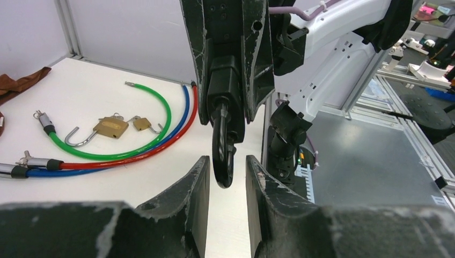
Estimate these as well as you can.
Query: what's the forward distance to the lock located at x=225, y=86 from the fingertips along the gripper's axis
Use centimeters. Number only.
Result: 4.4
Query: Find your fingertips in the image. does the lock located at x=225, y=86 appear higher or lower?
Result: higher
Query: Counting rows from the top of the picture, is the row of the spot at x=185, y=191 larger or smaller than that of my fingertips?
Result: larger
